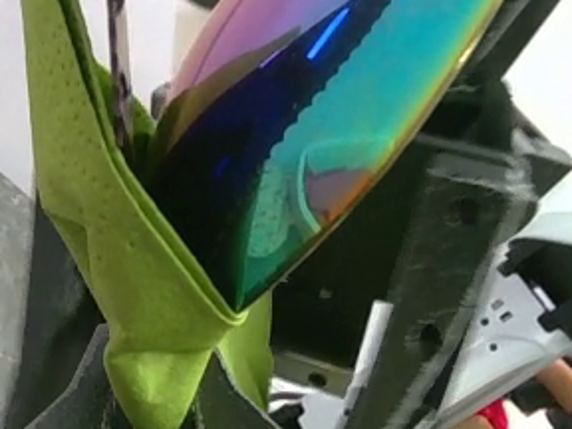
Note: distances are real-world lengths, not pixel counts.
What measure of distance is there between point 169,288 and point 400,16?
4.4 centimetres

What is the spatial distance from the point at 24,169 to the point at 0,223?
111mm

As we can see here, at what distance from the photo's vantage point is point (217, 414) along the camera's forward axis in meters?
0.10

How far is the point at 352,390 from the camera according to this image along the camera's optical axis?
0.658 ft

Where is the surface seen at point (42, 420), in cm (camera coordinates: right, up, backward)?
(-3.0, -2.6, -9.3)

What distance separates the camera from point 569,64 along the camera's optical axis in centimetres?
81.6

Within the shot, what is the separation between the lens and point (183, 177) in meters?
0.11

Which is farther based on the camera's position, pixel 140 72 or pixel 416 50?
pixel 140 72

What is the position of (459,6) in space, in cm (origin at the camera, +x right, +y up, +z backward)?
(2.0, 2.5, -9.7)

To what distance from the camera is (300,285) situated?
23.0 centimetres

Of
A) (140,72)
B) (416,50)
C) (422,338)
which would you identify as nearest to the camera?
(416,50)

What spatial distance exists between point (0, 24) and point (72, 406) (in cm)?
76.1

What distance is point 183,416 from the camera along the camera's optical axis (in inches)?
3.83

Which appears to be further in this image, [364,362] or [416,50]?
[364,362]

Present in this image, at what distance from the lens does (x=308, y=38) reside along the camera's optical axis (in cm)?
9.8

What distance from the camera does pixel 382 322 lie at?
0.658 feet

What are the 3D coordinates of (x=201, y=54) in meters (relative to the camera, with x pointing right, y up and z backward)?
(-0.012, 0.022, -0.107)

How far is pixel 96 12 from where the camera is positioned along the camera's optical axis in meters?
0.78

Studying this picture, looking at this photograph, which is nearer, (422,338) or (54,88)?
(54,88)

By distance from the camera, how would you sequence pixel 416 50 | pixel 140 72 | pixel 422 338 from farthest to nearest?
pixel 140 72 > pixel 422 338 > pixel 416 50

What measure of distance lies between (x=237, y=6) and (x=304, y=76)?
0.050 feet

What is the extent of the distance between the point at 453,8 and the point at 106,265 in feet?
0.18
